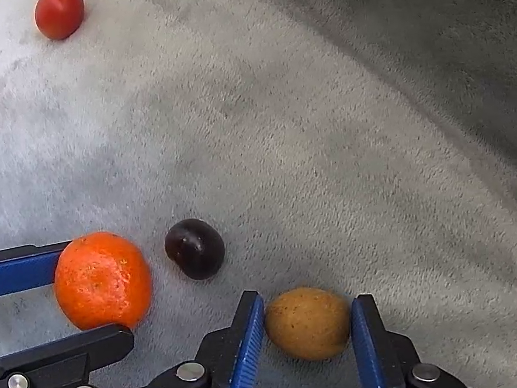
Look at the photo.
If I exchange the positions of the small dark fruit seen at (195,246) and the cherry tomato seen at (59,11), which way does the small dark fruit seen at (195,246) travel in this photo, left or right? left
Spin the picture half a turn in its own plane. Which side of the small dark fruit seen at (195,246) is the cherry tomato seen at (59,11) on then, left or right? right
Sweeping your gaze up the frame from its lower edge, which would you notice first, the cherry tomato seen at (59,11) or the small dark fruit seen at (195,246)? the small dark fruit
If the oval orange seen at (101,272) were pushed directly away from the centre of the photo, which way would it move in the image, left or right? left
If the photo were flipped upside down, which of the cherry tomato seen at (59,11) or the oval orange seen at (101,272) would end up nearer the bottom edge? the cherry tomato
Laying a cloth over one half of the frame, left or right, which half leaves the oval orange seen at (101,272) uncovered? right
